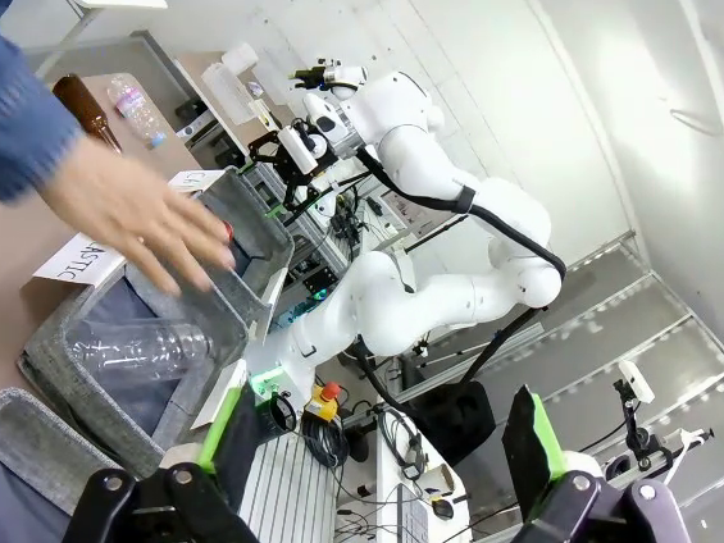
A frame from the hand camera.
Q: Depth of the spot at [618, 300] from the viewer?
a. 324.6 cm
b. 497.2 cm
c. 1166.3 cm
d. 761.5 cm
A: a
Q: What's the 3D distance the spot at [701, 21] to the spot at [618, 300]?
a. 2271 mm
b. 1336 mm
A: a
